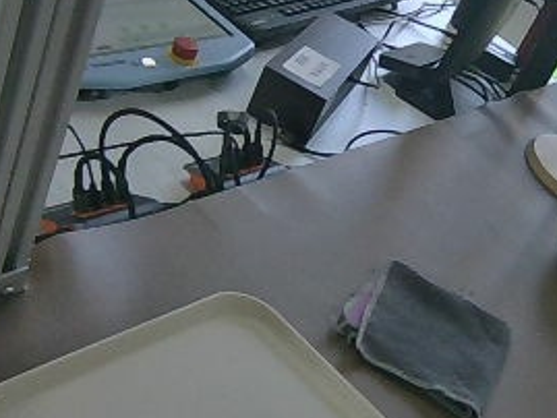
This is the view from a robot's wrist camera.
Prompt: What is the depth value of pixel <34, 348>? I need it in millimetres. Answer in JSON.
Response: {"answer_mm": 615}

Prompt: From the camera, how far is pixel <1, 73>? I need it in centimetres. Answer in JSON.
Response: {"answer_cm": 50.4}

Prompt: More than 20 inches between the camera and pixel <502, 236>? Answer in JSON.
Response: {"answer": true}

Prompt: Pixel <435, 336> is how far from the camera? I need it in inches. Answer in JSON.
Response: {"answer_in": 29.7}

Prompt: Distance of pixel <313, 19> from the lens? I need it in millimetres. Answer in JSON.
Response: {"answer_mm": 1319}

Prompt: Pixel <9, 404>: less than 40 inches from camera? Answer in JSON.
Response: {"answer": true}

